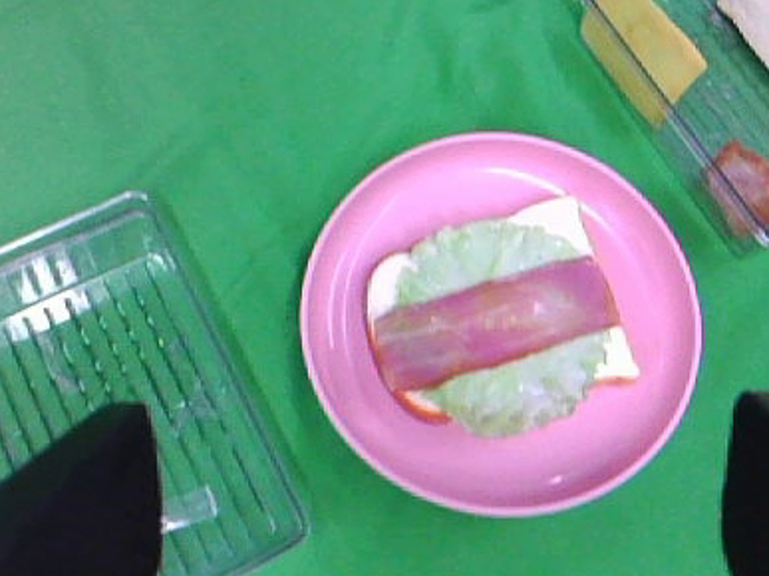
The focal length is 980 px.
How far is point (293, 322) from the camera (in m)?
0.53
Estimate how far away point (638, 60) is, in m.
0.55
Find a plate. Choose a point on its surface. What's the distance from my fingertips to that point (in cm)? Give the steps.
Where the fingertips would meet: pixel (438, 466), depth ≈ 12.1 cm
Plate: pixel (467, 177), depth ≈ 55.3 cm
Forward = object depth - fingertip depth = 55.3 - 12.1 = 43.2 cm
Right of the fingertips ≈ 1.6 cm
Down from the fingertips ≈ -4.9 cm
Straight-line distance = √(forward² + right² + down²) = √(43.2² + 1.6² + (-4.9)²) = 43.5 cm
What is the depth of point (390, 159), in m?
0.53
